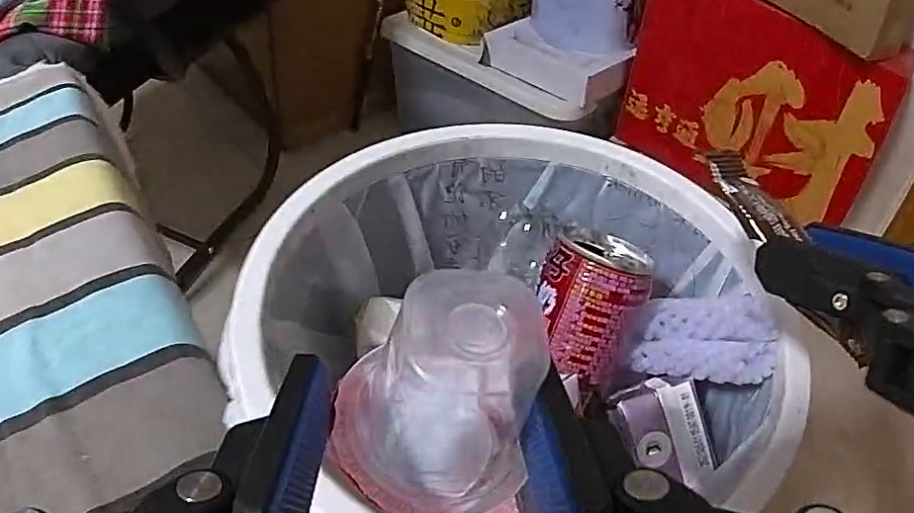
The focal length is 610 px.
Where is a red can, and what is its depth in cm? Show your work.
Location: (595, 311)
Edge pixels: (539, 287), (624, 328)
Apparent span = √((624 - 539)² + (328 - 287)²) = 94 px
True span ≈ 4.1 cm
Distance = focal length × true span / apparent span = 610 × 4.1 / 94 = 26.6 cm
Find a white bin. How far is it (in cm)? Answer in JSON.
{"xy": [274, 241], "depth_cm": 25.0}
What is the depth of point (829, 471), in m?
0.632
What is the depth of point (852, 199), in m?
0.673
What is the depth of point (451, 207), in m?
0.336
